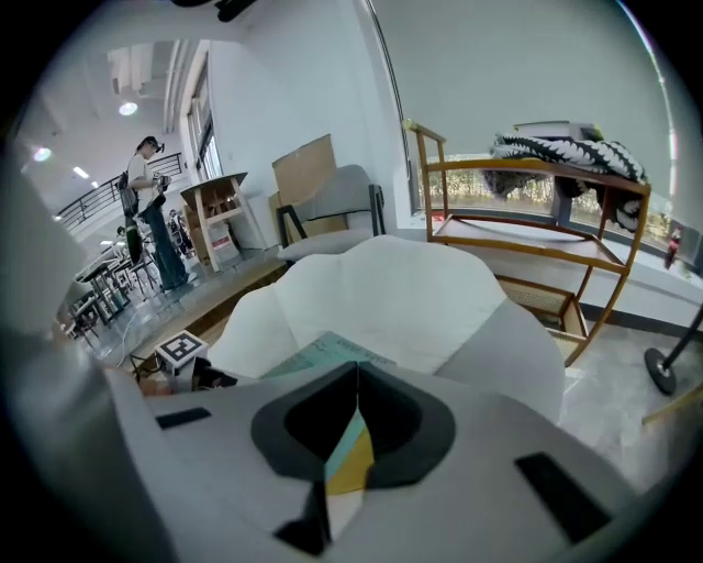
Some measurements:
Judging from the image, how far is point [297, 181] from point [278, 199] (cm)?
33.8 centimeters
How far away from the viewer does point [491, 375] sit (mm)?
242 millimeters
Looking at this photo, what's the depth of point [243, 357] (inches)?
15.8 inches
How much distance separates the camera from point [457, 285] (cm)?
36.3 centimeters
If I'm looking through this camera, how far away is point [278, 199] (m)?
1.330 meters
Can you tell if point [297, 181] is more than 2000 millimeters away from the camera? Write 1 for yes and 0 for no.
0
